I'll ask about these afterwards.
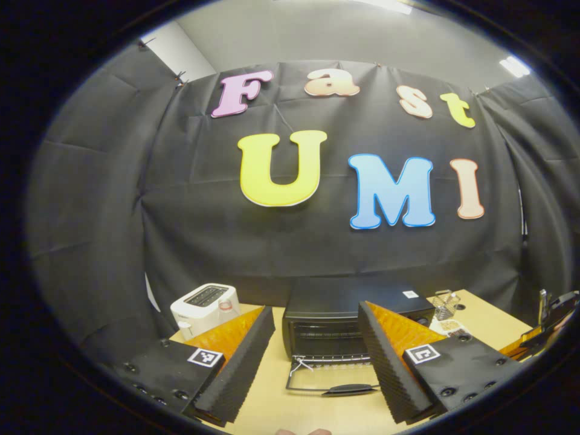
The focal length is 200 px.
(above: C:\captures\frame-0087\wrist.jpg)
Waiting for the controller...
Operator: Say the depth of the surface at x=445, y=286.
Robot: 61.8 centimetres
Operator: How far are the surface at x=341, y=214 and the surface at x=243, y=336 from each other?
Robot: 62.7 centimetres
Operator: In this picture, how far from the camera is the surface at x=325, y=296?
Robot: 44.4 centimetres
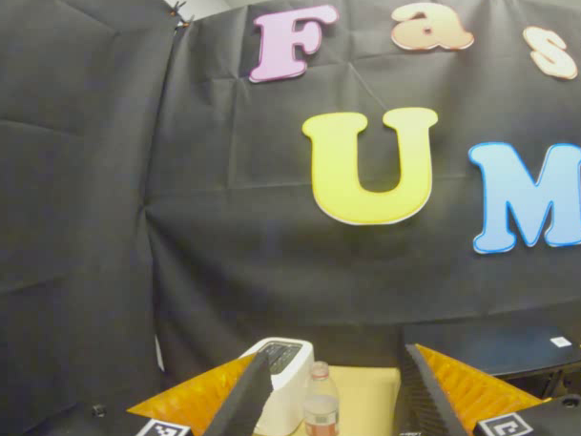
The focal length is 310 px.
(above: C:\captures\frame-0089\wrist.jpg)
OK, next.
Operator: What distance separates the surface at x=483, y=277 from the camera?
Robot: 64.4 centimetres
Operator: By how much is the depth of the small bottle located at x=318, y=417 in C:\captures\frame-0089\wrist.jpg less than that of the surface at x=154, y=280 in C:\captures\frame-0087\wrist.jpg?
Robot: 33.1 centimetres
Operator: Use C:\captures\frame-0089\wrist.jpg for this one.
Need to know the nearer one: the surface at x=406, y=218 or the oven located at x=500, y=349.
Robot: The oven located at x=500, y=349
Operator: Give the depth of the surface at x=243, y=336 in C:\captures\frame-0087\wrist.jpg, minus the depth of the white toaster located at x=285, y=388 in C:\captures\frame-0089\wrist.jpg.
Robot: -37.3 centimetres
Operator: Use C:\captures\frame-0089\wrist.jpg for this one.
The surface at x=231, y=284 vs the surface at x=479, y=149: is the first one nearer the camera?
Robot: Nope
